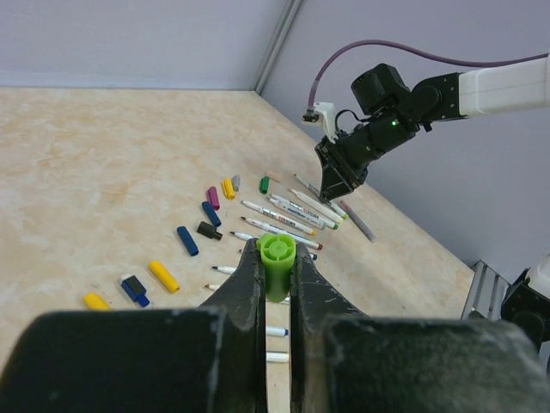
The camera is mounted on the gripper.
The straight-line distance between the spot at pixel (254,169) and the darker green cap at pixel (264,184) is 2.1 inches.
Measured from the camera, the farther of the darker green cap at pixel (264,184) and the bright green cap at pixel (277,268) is the darker green cap.
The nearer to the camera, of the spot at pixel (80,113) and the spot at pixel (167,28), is the spot at pixel (80,113).
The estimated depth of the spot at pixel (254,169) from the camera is 24.6 inches.
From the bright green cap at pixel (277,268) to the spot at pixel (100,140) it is 18.9 inches.
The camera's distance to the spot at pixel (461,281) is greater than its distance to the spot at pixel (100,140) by 6.5 inches.
